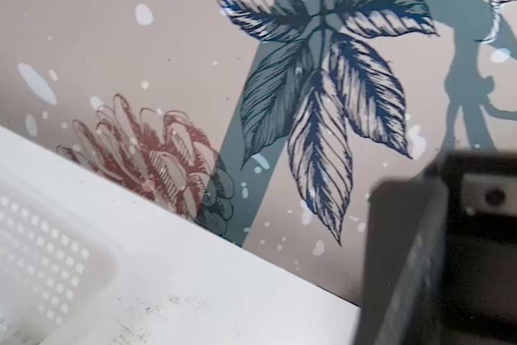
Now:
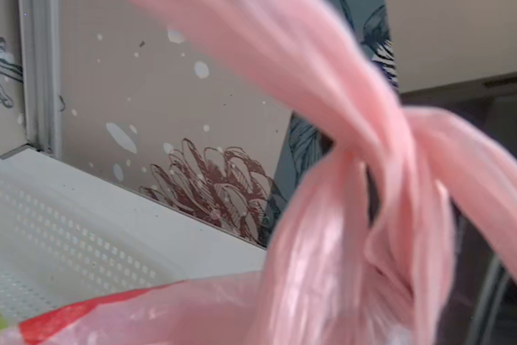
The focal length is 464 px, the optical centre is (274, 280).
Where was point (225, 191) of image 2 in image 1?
[161, 160]
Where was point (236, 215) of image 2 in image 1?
[172, 189]
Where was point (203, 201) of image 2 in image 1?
[134, 169]
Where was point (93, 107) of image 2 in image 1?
[2, 41]
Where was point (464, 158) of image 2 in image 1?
moved
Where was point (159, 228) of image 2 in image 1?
[84, 196]
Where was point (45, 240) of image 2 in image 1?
out of view
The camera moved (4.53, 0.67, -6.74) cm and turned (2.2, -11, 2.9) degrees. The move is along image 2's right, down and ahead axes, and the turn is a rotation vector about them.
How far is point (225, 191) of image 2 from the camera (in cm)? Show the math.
Same point in image 1: (161, 160)
Lens distortion: small, but non-square pixels can throw off triangulation
Estimated depth: about 80.8 cm
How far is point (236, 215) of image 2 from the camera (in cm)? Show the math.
Same point in image 1: (172, 189)
Lens distortion: small, but non-square pixels can throw off triangulation
Estimated depth: about 82.7 cm
